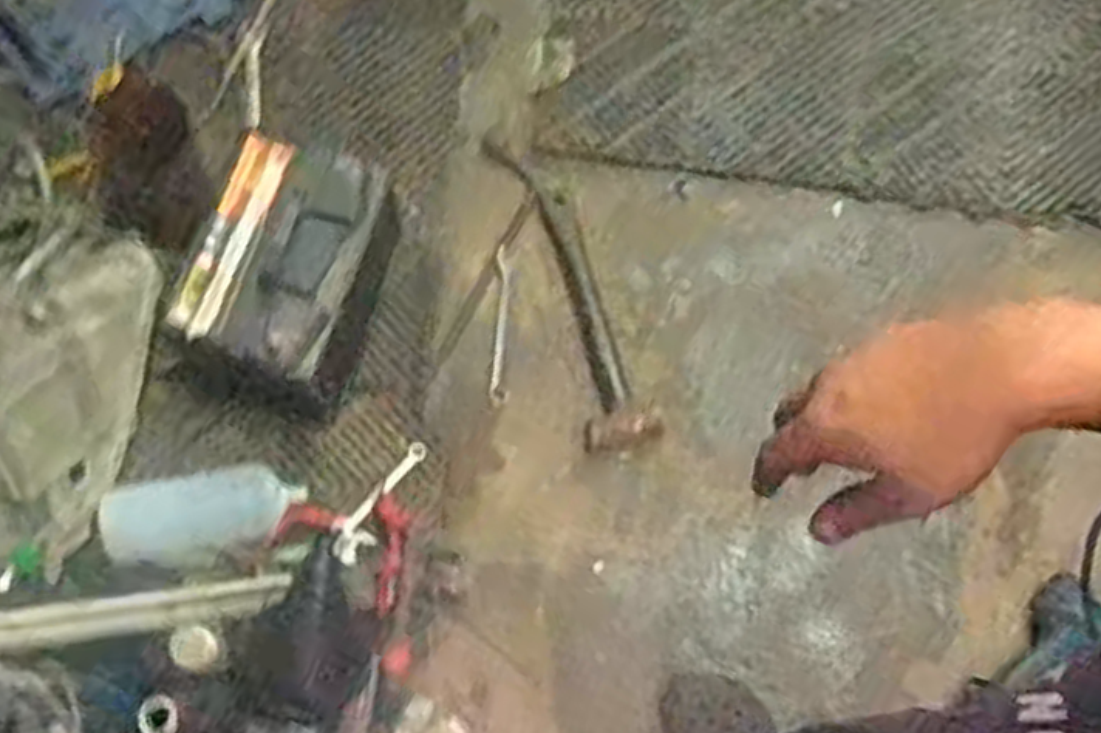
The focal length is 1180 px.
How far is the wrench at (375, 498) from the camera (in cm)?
141.0
